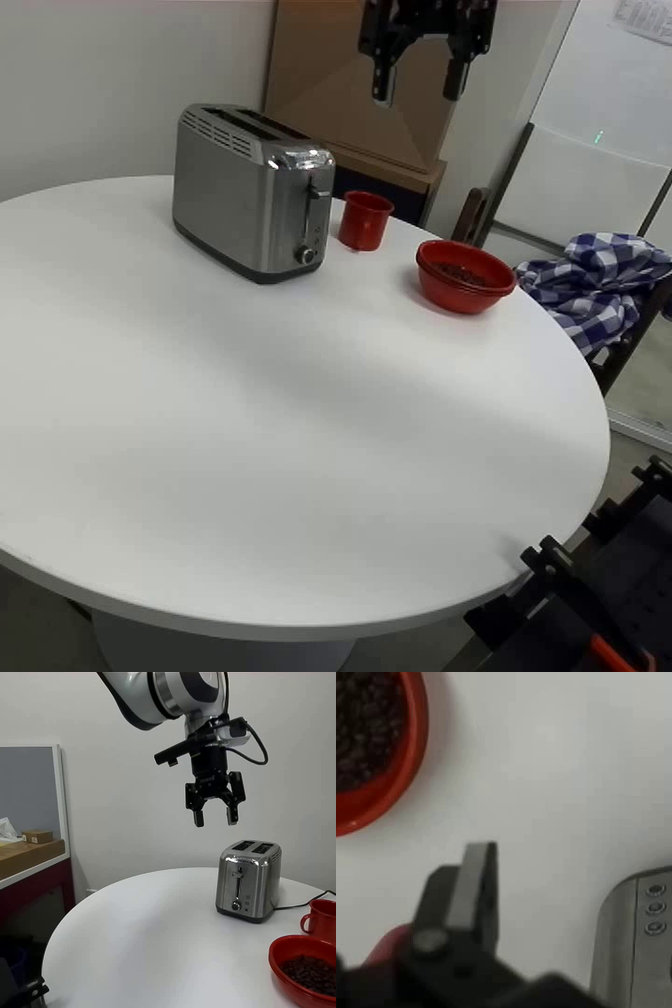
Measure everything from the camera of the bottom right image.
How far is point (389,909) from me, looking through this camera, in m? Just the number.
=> 0.55
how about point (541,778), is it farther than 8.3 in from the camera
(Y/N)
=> Y.
